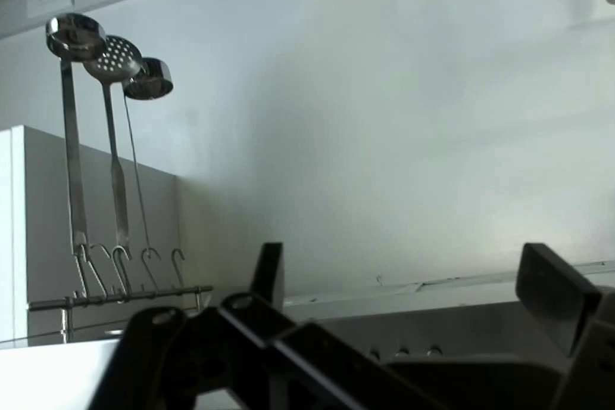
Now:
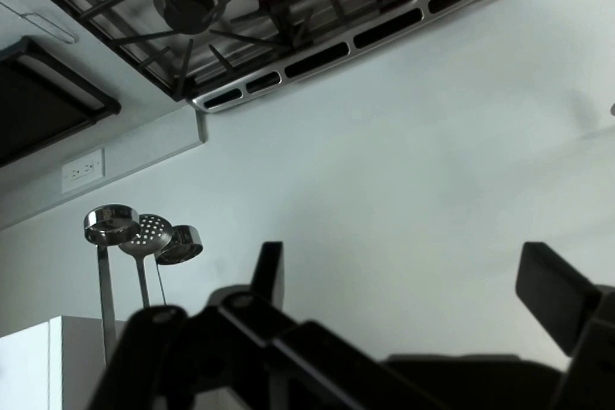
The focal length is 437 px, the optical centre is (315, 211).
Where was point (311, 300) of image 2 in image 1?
[279, 160]
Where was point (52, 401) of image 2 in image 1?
[15, 204]
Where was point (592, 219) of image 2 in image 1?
[559, 111]
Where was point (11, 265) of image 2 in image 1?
out of view
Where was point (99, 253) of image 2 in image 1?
[63, 70]
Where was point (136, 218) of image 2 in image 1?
[103, 36]
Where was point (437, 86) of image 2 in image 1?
out of view
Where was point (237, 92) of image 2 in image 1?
out of view
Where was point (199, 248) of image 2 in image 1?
[169, 86]
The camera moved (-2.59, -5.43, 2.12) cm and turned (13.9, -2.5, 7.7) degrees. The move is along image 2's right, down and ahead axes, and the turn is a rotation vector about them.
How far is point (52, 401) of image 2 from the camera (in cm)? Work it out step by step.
Same point in image 1: (15, 204)
Lens distortion: small
Without the rotation = (15, 204) rotated by (-13.9, 2.5, -7.7) degrees = (41, 350)
Parallax in y = 350 - 401 = -51 px
Pixels from centre = 350 - 211 = 139 px
Depth = (focal length * move down - pixels from centre * move ahead) / parallax = (437 * (-5.43) - 139 * 2.12) / (-51) = (-2372.91 - 294.68) / (-51) = -2667.59 / (-51) = 52.3 cm
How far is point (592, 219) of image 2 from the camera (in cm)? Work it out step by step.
Same point in image 1: (559, 111)
Lens distortion: small
Without the rotation = (559, 111) rotated by (-13.9, 2.5, -7.7) degrees = (567, 185)
Parallax in y = 185 - 219 = -34 px
Pixels from centre = 185 - 211 = -26 px
Depth = (focal length * move down - pixels from centre * move ahead) / parallax = (437 * (-5.43) - (-26) * 2.12) / (-34) = (-2372.91 - (-55.12)) / (-34) = -2317.79 / (-34) = 68.2 cm
